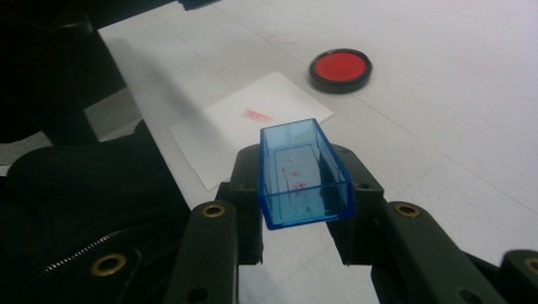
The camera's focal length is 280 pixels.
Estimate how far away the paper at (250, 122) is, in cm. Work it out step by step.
Real size ≈ 14.5 cm
Opposite edges: (188, 160), (301, 91)
Size in pixels = √((301 − 188)² + (160 − 91)²) = 132 px
Depth = focal length × real size ÷ size in pixels = 280 × 14.5 ÷ 132 = 30.8 cm
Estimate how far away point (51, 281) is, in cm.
18.7
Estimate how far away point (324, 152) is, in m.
0.104
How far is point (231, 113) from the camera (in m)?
0.306
